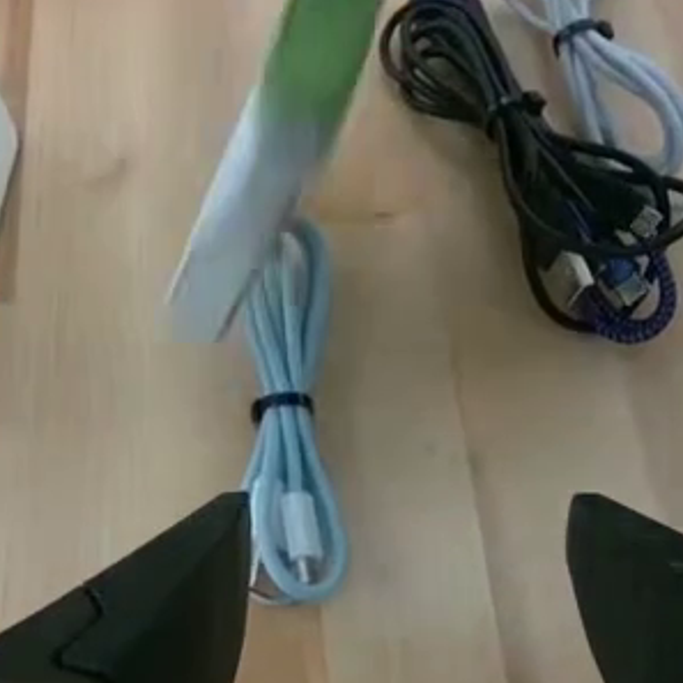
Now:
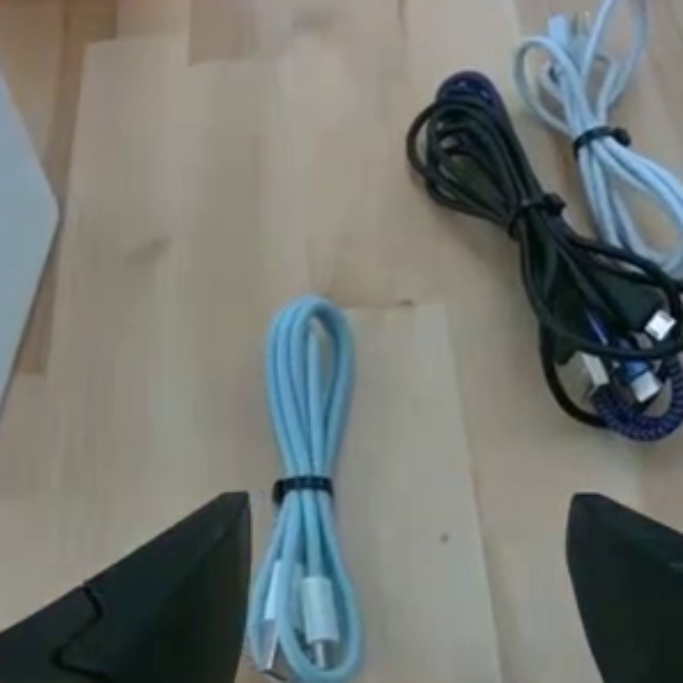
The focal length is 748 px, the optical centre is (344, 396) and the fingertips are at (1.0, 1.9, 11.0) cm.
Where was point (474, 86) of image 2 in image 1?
out of view
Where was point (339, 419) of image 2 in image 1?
[316, 334]
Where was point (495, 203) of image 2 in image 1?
[473, 104]
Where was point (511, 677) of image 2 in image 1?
[500, 590]
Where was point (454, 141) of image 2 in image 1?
[428, 42]
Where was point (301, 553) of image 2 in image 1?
[281, 470]
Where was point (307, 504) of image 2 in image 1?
[285, 421]
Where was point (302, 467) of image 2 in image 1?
[279, 385]
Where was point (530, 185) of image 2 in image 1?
[508, 83]
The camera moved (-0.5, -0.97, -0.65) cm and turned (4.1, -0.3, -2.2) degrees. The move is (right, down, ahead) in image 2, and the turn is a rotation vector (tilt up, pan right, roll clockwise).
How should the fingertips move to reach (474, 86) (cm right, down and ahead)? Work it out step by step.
Same point in image 1: out of view, so can't triangulate
Estimated depth ≈ 27.8 cm
Right of the camera = (x - centre x) · depth / focal length = (474 - 344) · 27.8 / 748 = 4.8 cm
Down from the camera = (y - centre y) · depth / focal length = (86 - 396) · 27.8 / 748 = -11.5 cm
Offset = (right, down, depth) - fingertips = (4.8, -11.5, 27.8) - (1.0, 1.9, 11.0) = (3.8, -13.4, 16.8) cm
If I closed now, would that point be between the fingertips? no
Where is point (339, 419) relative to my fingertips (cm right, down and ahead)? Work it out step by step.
Same point in image 1: (316, 334)
Lens distortion: small
Corrected for the turn = (316, 334) rotated by (-4.1, 0.3, 2.2) degrees = (321, 387)
Disparity in y = 387 - 419 = -32 px
Pixels from centre = 387 - 396 = -9 px
Depth = (focal length · move down - pixels from centre · move ahead) / disparity = (748 · (-0.97) - (-9) · (-0.65)) / (-32) = (-725.56 - 5.85) / (-32) = -731.41 / (-32) = 22.9 cm
Right of the camera = (x - centre x) · depth / focal length = (339 - 344) · 22.9 / 748 = -0.2 cm
Down from the camera = (y - centre y) · depth / focal length = (419 - 396) · 22.9 / 748 = 0.7 cm
Offset = (right, down, depth) - fingertips = (-0.2, 0.7, 22.9) - (1.0, 1.9, 11.0) = (-1.2, -1.2, 11.9) cm
If I closed now, would that point be between the fingertips? no
